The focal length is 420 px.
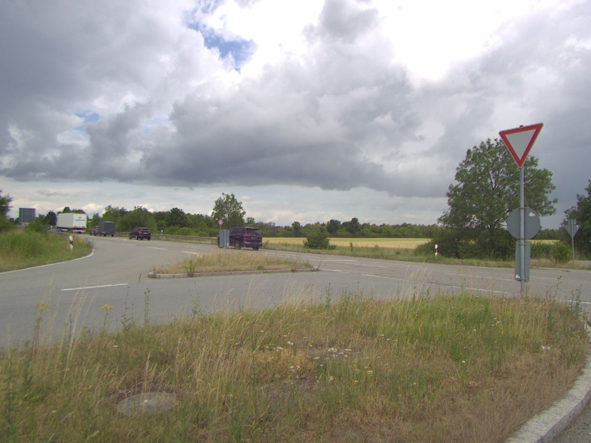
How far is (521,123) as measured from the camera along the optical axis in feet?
26.0

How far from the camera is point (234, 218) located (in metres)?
56.0

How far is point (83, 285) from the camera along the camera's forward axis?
9.74m

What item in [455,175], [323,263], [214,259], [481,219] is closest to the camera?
[214,259]

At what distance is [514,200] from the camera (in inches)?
1252

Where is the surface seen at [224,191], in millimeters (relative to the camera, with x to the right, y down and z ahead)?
(-9665, -3921, 56191)

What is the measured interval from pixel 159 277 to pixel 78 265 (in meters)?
5.33

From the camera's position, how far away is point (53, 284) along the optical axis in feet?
32.4

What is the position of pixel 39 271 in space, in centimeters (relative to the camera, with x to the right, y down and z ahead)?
(-796, 150, 1269)

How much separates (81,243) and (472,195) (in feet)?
87.1

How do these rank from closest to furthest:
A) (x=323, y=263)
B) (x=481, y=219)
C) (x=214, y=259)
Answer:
(x=214, y=259), (x=323, y=263), (x=481, y=219)

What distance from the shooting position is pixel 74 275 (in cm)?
1163

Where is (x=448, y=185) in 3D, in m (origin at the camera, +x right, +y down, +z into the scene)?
(12.58, -2.83, 34.60)

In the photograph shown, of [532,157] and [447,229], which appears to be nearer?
[532,157]

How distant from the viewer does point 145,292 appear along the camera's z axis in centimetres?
892

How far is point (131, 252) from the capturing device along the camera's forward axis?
20.9 meters

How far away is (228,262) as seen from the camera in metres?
13.5

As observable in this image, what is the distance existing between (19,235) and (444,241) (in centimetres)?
2797

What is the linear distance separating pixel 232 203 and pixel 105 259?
3879cm

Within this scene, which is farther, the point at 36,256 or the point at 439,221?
the point at 439,221

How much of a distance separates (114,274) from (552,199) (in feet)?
94.8

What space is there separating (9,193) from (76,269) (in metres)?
28.8

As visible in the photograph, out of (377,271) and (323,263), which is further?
(323,263)
